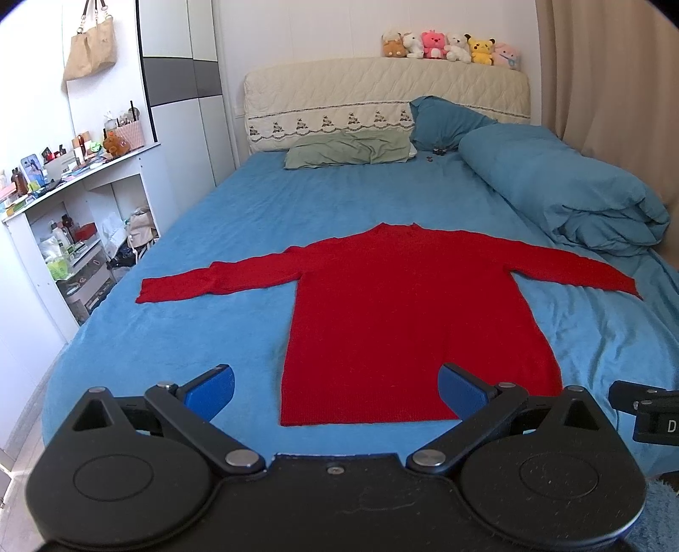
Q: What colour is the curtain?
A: Beige
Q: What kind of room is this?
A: A bedroom
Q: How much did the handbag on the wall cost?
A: Can't tell from the photo
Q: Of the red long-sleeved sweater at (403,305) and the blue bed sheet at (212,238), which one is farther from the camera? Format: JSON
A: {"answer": "blue bed sheet"}
